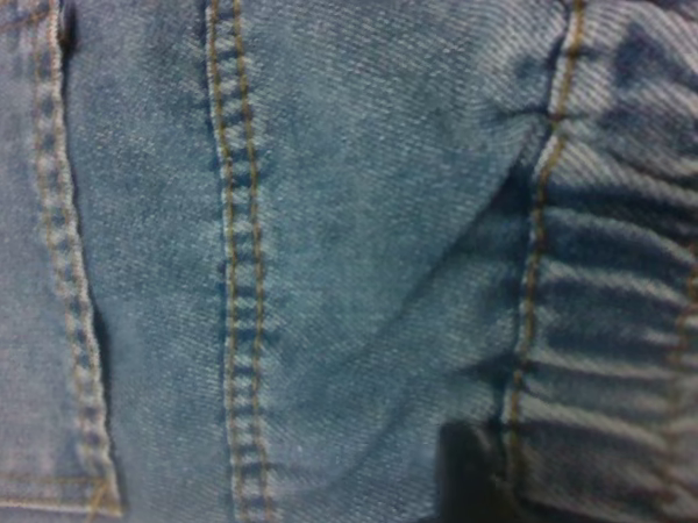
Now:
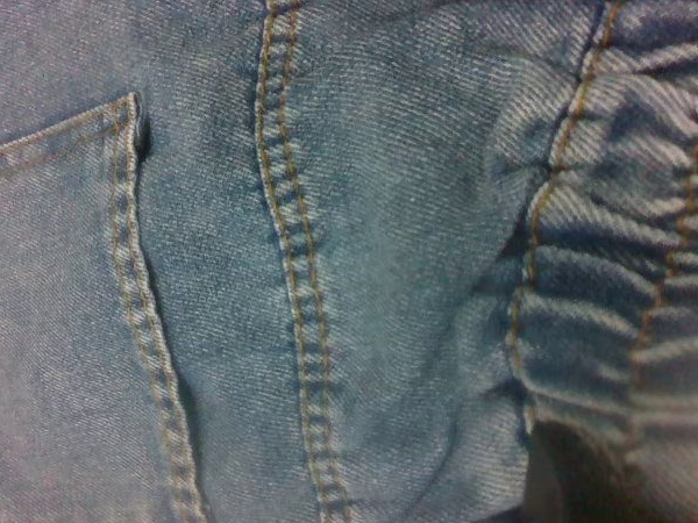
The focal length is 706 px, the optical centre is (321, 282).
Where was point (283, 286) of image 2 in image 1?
[219, 220]
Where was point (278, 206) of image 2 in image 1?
[223, 127]
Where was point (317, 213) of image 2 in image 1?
[263, 139]
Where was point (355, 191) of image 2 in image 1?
[304, 120]
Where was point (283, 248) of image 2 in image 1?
[223, 176]
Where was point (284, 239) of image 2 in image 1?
[225, 167]
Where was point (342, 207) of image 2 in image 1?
[290, 137]
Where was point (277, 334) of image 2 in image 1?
[206, 273]
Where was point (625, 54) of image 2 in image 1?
out of view
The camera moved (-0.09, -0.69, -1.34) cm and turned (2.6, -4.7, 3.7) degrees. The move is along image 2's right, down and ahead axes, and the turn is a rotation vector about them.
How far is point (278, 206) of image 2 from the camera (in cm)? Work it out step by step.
In image 1: (223, 127)
Lens distortion: small
Without the rotation = (223, 127) rotated by (-2.6, 4.7, -3.7) degrees = (273, 166)
Shift in y = 166 − 206 = -40 px
Pixels from centre = 166 − 282 = -116 px
Depth = (focal length × move down − pixels from centre × move ahead) ÷ shift = (706 × (-0.69) − (-116) × (-1.34)) ÷ (-40) = (-487.14 − 155.44) ÷ (-40) = -642.58 ÷ (-40) = 16.1 cm
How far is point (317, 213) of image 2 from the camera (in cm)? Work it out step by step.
In image 1: (263, 139)
Lens distortion: small
Without the rotation = (263, 139) rotated by (-2.6, 4.7, -3.7) degrees = (313, 175)
Shift in y = 175 − 213 = -38 px
Pixels from centre = 175 − 282 = -107 px
Depth = (focal length × move down − pixels from centre × move ahead) ÷ shift = (706 × (-0.69) − (-107) × (-1.34)) ÷ (-38) = (-487.14 − 143.38) ÷ (-38) = -630.52 ÷ (-38) = 16.6 cm
